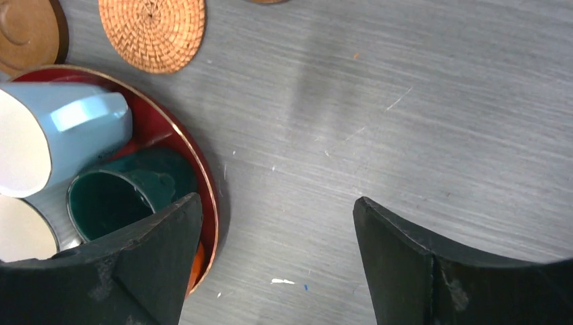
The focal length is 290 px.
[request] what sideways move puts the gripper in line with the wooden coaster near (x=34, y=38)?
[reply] 24.9cm to the left
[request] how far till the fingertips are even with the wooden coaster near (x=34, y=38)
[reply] 20.7cm
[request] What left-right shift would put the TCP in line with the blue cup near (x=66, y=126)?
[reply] 15.2cm to the left
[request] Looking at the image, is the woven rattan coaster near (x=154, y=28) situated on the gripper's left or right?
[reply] left
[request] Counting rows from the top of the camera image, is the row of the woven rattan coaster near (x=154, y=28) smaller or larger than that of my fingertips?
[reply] smaller
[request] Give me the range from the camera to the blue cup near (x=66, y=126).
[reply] 20.8cm
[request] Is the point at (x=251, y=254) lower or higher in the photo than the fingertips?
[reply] lower
